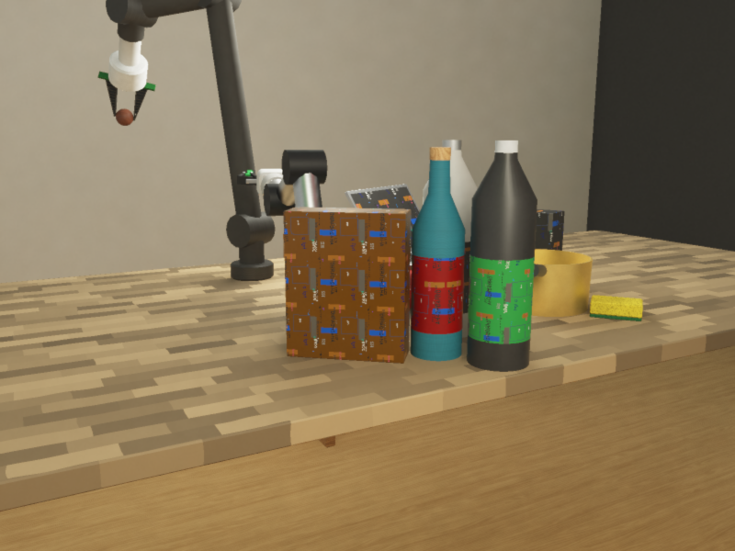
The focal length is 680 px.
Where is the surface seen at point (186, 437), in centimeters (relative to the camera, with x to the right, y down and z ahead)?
(-19.3, 17.4, 72.5)

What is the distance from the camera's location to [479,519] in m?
2.203

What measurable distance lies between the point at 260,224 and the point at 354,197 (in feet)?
1.004

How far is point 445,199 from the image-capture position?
94.5 cm

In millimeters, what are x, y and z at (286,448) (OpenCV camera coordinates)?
(-325, 691, 2702)

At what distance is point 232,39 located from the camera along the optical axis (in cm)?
146.5

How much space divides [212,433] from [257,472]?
1.877m

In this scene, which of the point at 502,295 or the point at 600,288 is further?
the point at 600,288

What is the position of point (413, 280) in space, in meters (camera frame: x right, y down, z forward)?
(0.067, 0.007, 0.973)

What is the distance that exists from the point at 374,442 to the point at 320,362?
1.878m

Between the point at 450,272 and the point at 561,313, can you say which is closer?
the point at 450,272

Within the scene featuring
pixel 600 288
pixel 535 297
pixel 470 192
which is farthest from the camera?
pixel 600 288

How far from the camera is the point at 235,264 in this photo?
1.523 metres

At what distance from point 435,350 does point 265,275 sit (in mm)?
646

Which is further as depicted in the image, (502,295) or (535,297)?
(535,297)

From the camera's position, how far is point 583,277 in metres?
1.215

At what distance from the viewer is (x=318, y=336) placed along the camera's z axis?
38.45 inches

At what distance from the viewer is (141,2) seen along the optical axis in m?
1.430

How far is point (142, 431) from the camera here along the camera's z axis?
741mm

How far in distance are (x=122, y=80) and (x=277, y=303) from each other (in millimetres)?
689

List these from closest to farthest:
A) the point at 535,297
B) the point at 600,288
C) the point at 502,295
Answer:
the point at 502,295 < the point at 535,297 < the point at 600,288

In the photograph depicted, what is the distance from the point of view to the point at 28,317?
1208 mm

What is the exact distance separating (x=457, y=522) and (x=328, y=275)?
1503 mm
